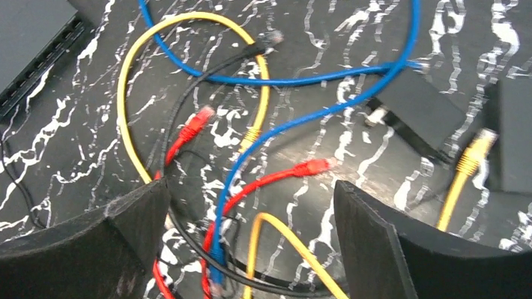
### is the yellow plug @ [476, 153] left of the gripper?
No.

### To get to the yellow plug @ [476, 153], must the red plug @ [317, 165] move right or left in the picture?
Right.

